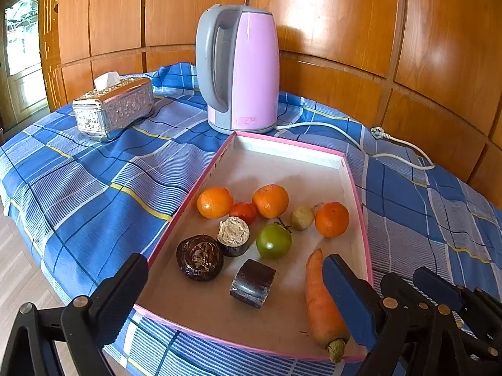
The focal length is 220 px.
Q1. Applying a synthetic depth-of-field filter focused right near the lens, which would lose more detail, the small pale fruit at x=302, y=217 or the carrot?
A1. the small pale fruit

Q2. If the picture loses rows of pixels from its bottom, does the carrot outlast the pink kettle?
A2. no

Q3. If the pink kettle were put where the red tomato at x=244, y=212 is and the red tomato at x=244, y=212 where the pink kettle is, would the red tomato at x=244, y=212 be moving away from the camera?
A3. yes

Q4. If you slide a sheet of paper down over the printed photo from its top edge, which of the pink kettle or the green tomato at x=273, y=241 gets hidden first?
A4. the pink kettle

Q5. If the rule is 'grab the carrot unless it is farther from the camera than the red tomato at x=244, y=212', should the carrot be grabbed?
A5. yes

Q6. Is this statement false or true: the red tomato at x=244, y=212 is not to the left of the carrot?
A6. false

